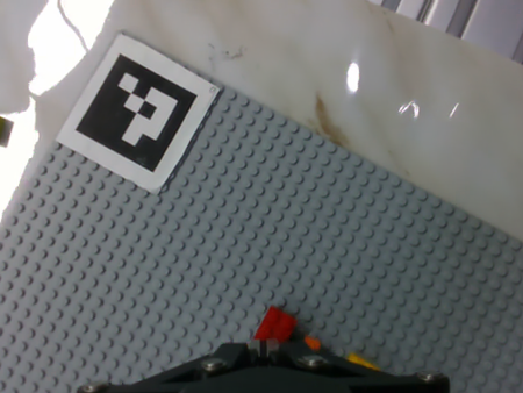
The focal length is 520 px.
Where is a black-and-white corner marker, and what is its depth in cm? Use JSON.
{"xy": [147, 99], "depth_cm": 29.5}
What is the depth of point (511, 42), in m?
0.298
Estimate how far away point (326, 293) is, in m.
0.285
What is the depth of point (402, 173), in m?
0.291
